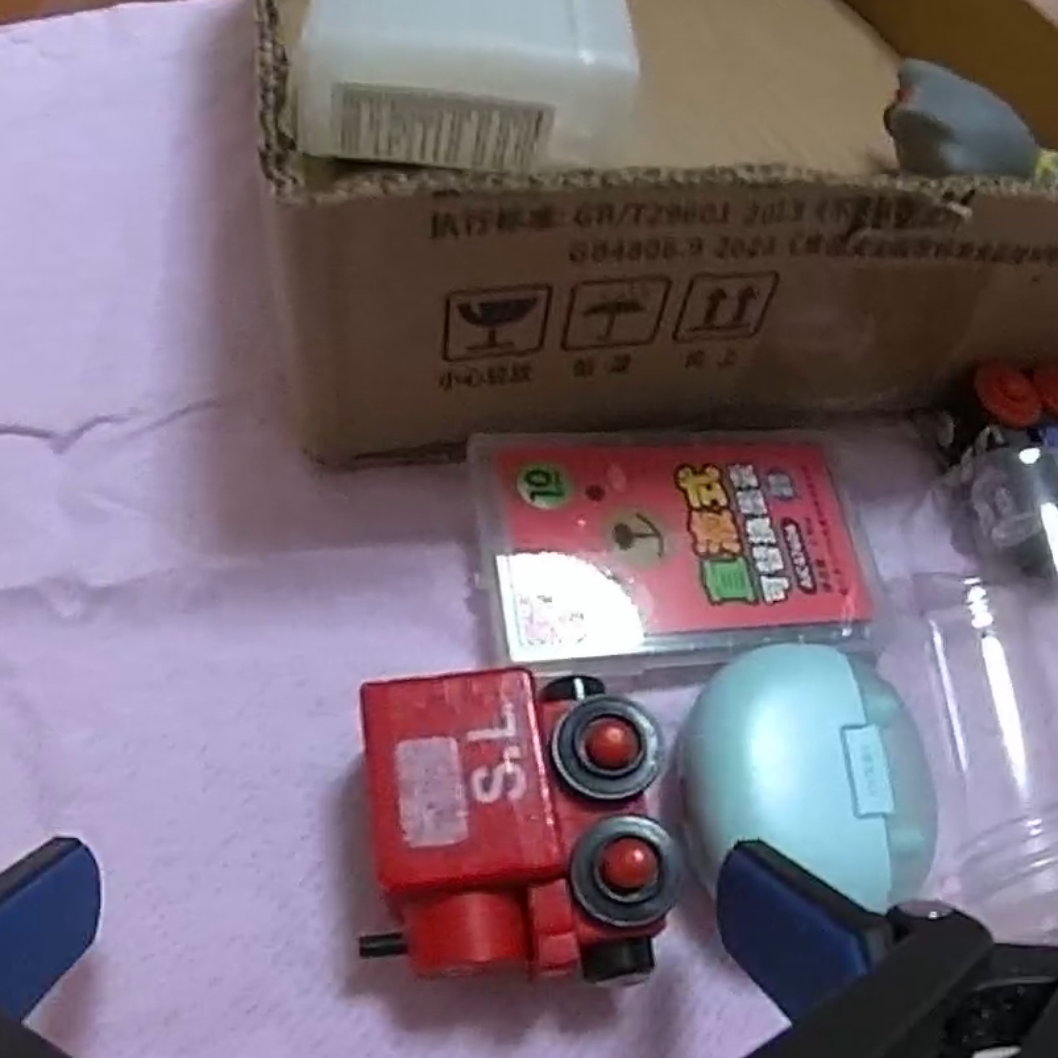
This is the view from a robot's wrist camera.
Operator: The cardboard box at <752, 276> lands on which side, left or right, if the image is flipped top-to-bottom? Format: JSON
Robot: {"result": "right"}
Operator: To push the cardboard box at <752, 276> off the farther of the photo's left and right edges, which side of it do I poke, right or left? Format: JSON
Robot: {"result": "right"}
